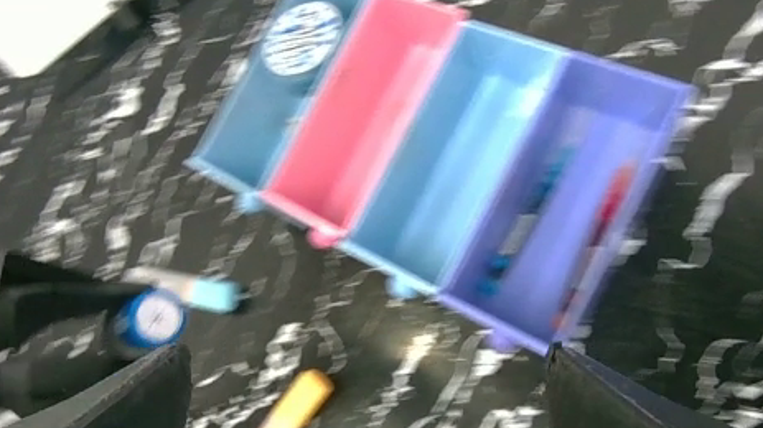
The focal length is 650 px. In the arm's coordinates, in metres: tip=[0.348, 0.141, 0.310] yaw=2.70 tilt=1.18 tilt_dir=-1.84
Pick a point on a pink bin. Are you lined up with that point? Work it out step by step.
Pink bin: pixel (373, 91)
Spot straight below the gripper: (549, 420)
Gap right in the image ≈ -0.107 m
Gap up in the image ≈ 0.247 m
Image right, in the arm's axes = (cos(yaw), sin(yaw)) = (cos(2.70), sin(2.70)) = (-0.904, 0.427)
Image up, in the arm's axes = (-sin(yaw), cos(yaw)) = (-0.427, -0.904)
Move = gap right × image right + gap up × image up = -0.107 × (-0.904, 0.427) + 0.247 × (-0.427, -0.904) = (-0.009, -0.269) m
Goal = tip + move = (0.348, 0.141) + (-0.009, -0.269) = (0.339, -0.128) m
Distance to move = √((-0.009)² + (-0.269)²) = 0.269 m
Lined up (within 0.02 m)? 0.269 ≥ 0.02, so no
